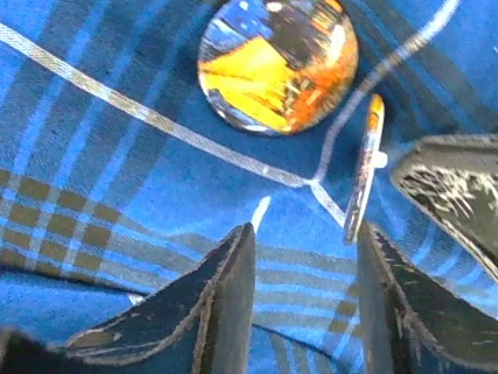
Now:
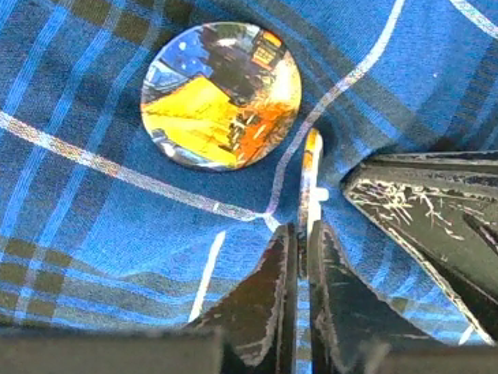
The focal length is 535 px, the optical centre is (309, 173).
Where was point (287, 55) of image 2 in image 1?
[346, 20]
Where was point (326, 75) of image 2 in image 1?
[386, 42]
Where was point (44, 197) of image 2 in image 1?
[99, 149]
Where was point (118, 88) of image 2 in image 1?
[177, 44]
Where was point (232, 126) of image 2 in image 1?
[286, 90]
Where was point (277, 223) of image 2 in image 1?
[325, 192]
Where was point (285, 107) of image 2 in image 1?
[340, 74]
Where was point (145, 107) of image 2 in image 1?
[202, 65]
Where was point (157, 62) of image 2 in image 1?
[217, 20]
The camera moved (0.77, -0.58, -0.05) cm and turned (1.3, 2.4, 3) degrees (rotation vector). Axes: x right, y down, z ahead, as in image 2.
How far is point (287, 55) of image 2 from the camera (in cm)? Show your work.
In image 1: (346, 20)
Lens distortion: small
Without the rotation = (346, 20) rotated by (-1.3, -2.4, -3) degrees = (316, 32)
Parallax in x = 316 − 287 = 29 px
Pixels from centre = 316 − 309 = 7 px
Depth = (focal length × move right − pixels from centre × move ahead) / parallax = (535 × 0.77 − 7 × (-0.05)) / 29 = (411.95 − (-0.35)) / 29 = 412.3 / 29 = 14.2 cm
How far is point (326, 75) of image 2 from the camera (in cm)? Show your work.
In image 1: (386, 42)
Lens distortion: small
Without the rotation = (386, 42) rotated by (-1.3, -2.4, -3) degrees = (356, 52)
Parallax in x = 356 − 326 = 30 px
Pixels from centre = 356 − 309 = 47 px
Depth = (focal length × move right − pixels from centre × move ahead) / parallax = (535 × 0.77 − 47 × (-0.05)) / 30 = (411.95 − (-2.35)) / 30 = 414.3 / 30 = 13.8 cm
